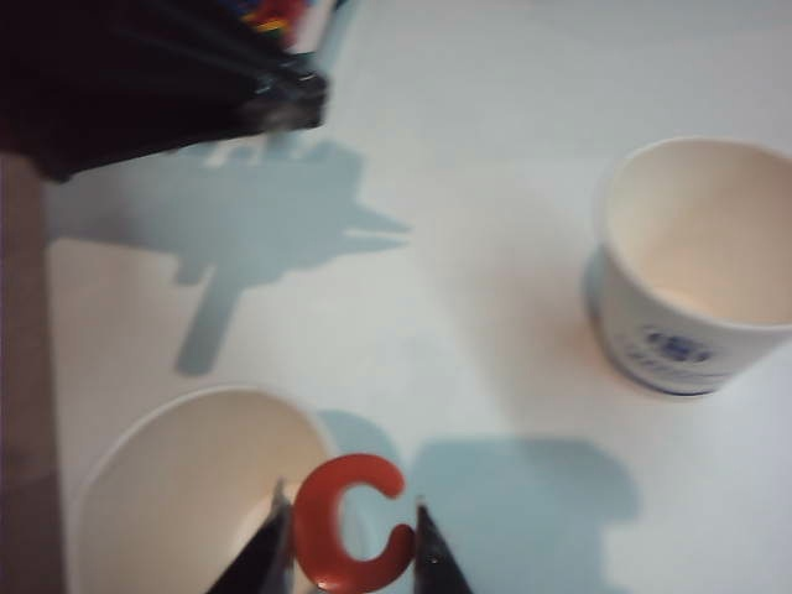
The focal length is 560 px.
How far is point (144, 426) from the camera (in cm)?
16.1
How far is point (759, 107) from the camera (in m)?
0.302
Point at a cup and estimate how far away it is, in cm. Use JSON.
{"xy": [670, 201], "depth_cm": 20.4}
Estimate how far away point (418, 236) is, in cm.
28.9
